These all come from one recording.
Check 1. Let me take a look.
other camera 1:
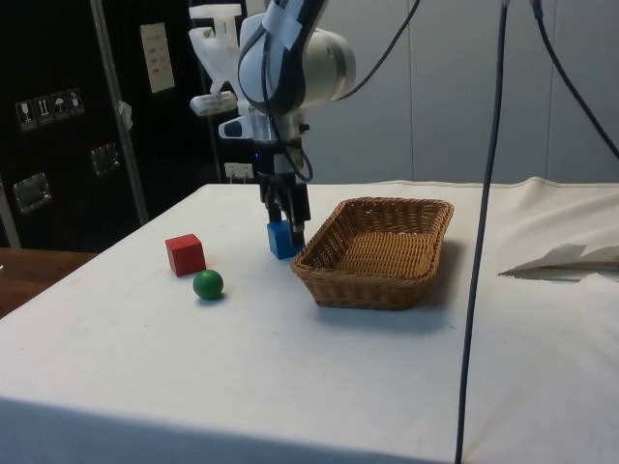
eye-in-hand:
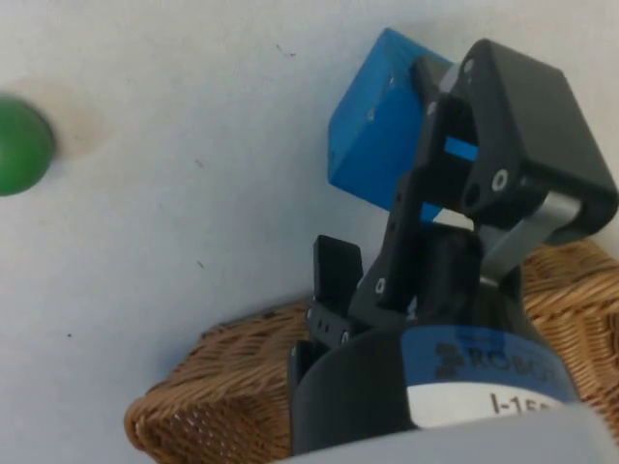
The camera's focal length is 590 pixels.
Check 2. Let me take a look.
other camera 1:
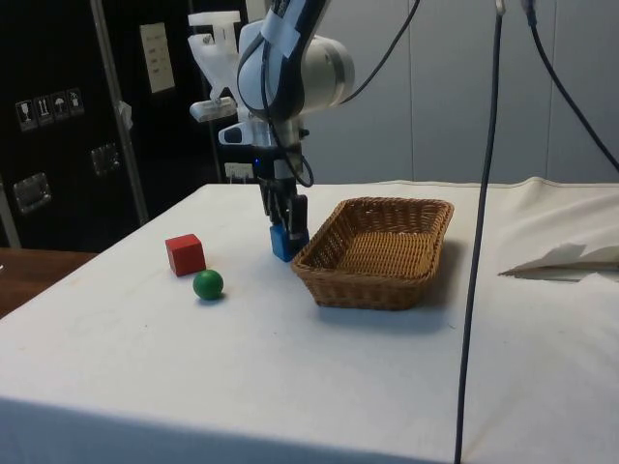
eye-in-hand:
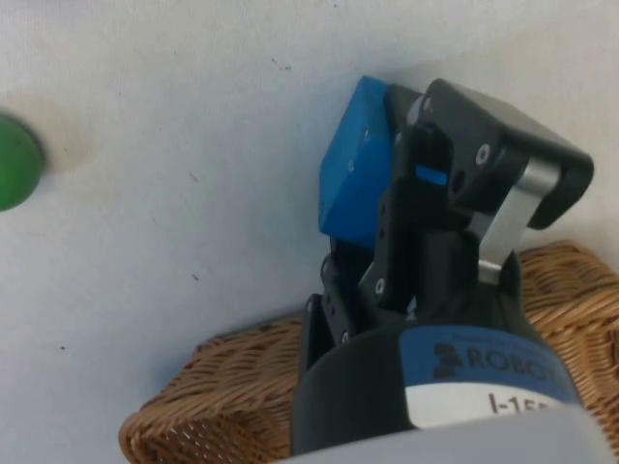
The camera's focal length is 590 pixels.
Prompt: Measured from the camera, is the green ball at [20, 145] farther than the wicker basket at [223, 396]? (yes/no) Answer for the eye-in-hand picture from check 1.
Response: no

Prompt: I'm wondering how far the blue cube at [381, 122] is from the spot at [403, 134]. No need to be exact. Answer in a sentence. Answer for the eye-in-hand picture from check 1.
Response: The spot at [403, 134] and the blue cube at [381, 122] are 9 mm apart.

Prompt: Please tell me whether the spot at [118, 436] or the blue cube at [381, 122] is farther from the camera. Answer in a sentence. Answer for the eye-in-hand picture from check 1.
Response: Between the spot at [118, 436] and the blue cube at [381, 122], the greater distance from the camera belongs to the spot at [118, 436].

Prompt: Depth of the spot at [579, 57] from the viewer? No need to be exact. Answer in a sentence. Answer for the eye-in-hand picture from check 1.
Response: The photo places the spot at [579, 57] at a depth of 248 mm.

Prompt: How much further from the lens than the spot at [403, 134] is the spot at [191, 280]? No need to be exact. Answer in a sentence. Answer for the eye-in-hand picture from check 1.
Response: The spot at [191, 280] is more remote from the camera than the spot at [403, 134] by 141 mm.

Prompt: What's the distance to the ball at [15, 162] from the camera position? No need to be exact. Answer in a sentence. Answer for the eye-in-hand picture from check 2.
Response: The ball at [15, 162] has a depth from the camera of 247 mm.

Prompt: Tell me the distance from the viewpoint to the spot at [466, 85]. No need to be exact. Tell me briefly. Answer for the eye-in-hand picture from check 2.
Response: The camera depth at the spot at [466, 85] is 248 mm.

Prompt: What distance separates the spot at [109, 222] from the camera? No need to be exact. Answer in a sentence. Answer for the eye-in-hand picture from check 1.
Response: The camera sees the spot at [109, 222] at a depth of 317 mm.

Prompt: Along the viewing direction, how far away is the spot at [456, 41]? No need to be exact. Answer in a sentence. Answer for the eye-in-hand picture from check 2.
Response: Seen from the camera, the spot at [456, 41] lies at a depth of 236 mm.

